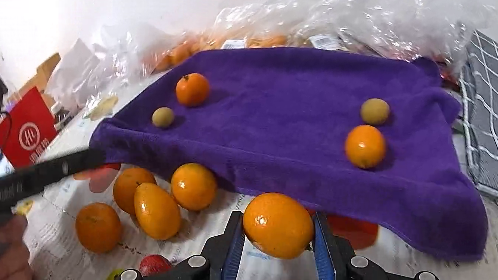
Q1. distance the small yellow-green fruit seen at [374, 110] and the orange seen at [278, 226]
A1. 14.9 cm

Q2. If I'm looking through this camera, how far away is the small yellow-green fruit seen at [374, 110]?
A2. 19.5 cm

Q3. Can I get the width of the orange seen at [278, 226]?
A3. 3.5 cm

